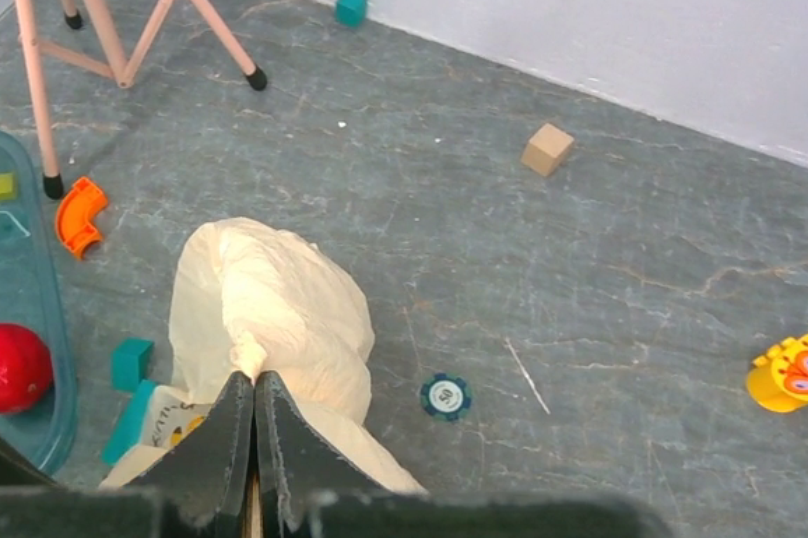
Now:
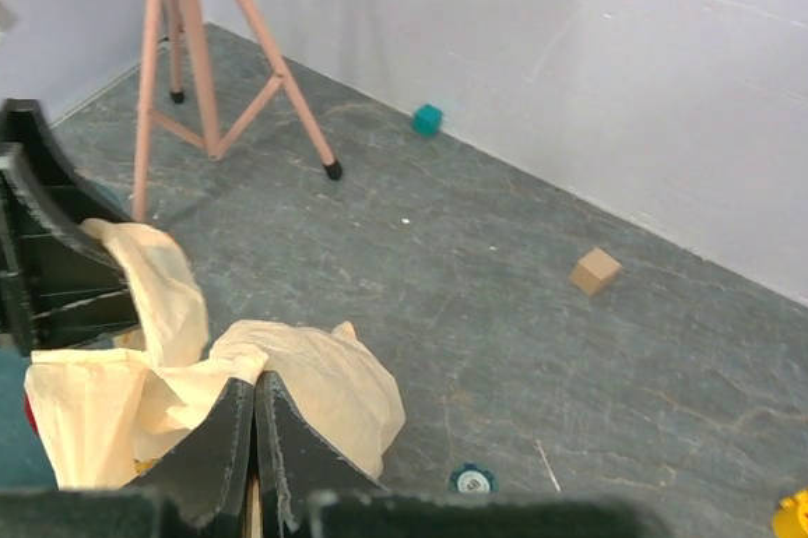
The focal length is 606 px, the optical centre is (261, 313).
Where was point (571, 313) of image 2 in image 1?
[526, 198]
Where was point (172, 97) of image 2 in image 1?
[69, 22]
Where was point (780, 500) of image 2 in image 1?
[753, 360]
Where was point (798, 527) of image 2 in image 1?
[772, 384]
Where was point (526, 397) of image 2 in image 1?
[489, 295]
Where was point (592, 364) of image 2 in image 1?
[553, 249]
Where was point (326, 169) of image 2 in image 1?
[248, 80]
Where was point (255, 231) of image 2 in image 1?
[181, 160]
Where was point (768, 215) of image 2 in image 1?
[722, 61]
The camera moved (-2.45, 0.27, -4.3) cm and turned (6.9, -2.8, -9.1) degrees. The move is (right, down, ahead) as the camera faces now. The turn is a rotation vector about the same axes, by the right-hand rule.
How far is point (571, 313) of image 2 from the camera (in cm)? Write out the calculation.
Match in image 1: (526, 198)
Lens distortion: small
With the camera's turn undone = (526, 198) rotated by (-6.9, 2.8, 9.1) degrees = (568, 316)
Parallax in x = 568 - 571 = -3 px, too small to triangulate
Estimated depth ≈ 60.0 cm
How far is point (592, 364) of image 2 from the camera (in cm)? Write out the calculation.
Match in image 1: (553, 249)
Lens distortion: small
With the camera's turn undone = (553, 249) rotated by (-6.9, 2.8, 9.1) degrees = (591, 372)
Parallax in y = 372 - 364 = 8 px, too small to triangulate
Estimated depth ≈ 56.9 cm
